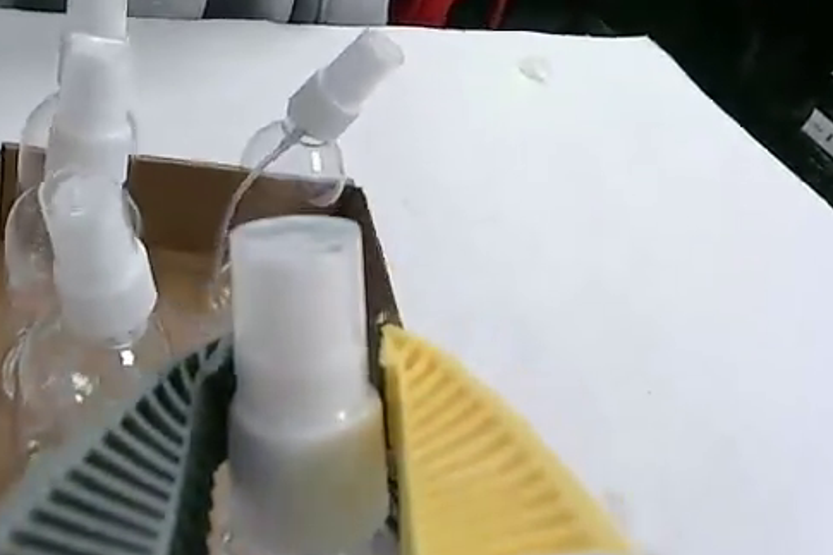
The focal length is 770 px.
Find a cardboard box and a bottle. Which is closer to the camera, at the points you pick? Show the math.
Cardboard box: pixel (181, 198), depth: about 34.6 cm
Bottle: pixel (306, 435), depth: about 10.6 cm
Comparison: 10.6 < 34.6
Answer: bottle
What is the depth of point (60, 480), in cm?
9.0
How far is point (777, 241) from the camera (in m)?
0.53
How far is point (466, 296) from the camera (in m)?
0.40
